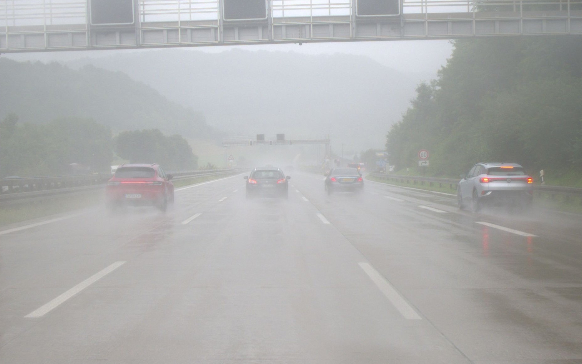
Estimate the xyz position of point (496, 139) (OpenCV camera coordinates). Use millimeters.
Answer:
(11958, -2460, 62388)

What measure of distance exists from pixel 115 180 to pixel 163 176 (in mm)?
1492

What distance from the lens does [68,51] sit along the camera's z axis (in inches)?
1326

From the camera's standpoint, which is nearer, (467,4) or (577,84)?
(467,4)

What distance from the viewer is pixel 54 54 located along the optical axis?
33.3 meters

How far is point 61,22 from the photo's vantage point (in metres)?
33.4

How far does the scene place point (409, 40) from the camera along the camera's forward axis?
33581 mm

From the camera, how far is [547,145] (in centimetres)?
5461

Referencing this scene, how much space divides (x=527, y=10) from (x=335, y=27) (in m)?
6.36

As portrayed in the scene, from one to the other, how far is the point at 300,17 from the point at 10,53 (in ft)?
30.2

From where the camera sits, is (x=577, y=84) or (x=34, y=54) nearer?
(x=34, y=54)

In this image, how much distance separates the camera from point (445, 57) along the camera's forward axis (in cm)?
3352

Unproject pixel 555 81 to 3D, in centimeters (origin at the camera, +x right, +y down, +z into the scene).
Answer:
(1313, -495, 5321)

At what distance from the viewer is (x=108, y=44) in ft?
110

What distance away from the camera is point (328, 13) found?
3345 cm

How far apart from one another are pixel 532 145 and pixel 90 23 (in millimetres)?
33842

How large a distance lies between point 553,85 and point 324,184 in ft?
78.1

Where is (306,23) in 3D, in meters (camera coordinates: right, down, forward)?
(0.49, -4.94, 33.69)

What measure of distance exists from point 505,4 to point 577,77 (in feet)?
63.7

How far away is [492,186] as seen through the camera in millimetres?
33104
